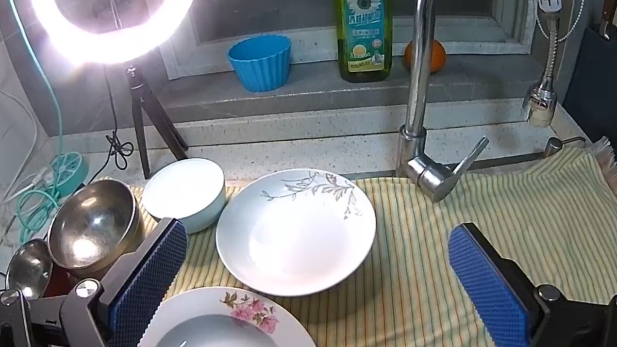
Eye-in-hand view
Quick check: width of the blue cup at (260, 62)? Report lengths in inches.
3.9
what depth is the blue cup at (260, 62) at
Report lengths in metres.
0.490
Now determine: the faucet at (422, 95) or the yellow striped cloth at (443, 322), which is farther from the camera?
faucet
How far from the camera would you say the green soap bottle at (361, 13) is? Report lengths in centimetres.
44.9
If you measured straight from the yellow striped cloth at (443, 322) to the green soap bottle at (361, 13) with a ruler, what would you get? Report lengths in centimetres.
41.7
